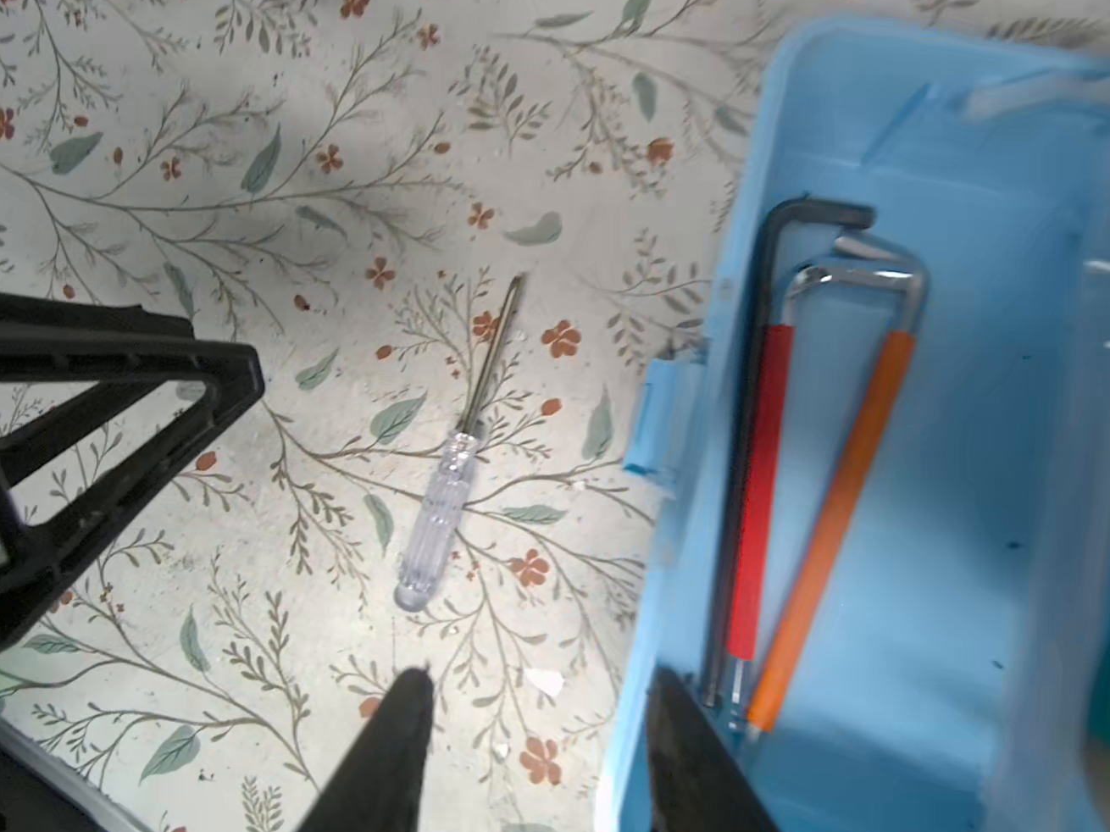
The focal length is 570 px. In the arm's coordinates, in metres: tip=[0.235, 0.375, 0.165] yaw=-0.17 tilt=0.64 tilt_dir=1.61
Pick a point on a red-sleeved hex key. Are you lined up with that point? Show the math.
Red-sleeved hex key: pixel (761, 498)
Going straight down, the gripper lands at: (587, 560)
Offset right in the image ≈ 0.073 m
Offset up in the image ≈ 0.025 m
Image right, in the arm's axes = (cos(yaw), sin(yaw)) = (cos(-0.17), sin(-0.17)) = (0.986, -0.169)
Image up, in the arm's axes = (-sin(yaw), cos(yaw)) = (0.169, 0.986)
Move = offset right × image right + offset up × image up = 0.073 × (0.986, -0.169) + 0.025 × (0.169, 0.986) = (0.076, 0.012) m
Target = tip + move = (0.235, 0.375) + (0.076, 0.012) = (0.311, 0.387) m
Distance to move = √(0.076² + 0.012²) = 0.077 m
Lined up (within 0.02 m)? 0.077 ≥ 0.02, so no
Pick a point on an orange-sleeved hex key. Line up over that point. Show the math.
Orange-sleeved hex key: pixel (841, 515)
Going straight down, the gripper lands at: (587, 560)
Offset right in the image ≈ 0.104 m
Offset up in the image ≈ 0.019 m
Image right, in the arm's axes = (cos(yaw), sin(yaw)) = (cos(-0.17), sin(-0.17)) = (0.986, -0.169)
Image up, in the arm's axes = (-sin(yaw), cos(yaw)) = (0.169, 0.986)
Move = offset right × image right + offset up × image up = 0.104 × (0.986, -0.169) + 0.019 × (0.169, 0.986) = (0.106, 0.001) m
Target = tip + move = (0.235, 0.375) + (0.106, 0.001) = (0.341, 0.376) m
Distance to move = √(0.106² + 0.001²) = 0.106 m
Already lined up (within 0.02 m)? 0.106 ≥ 0.02, so no
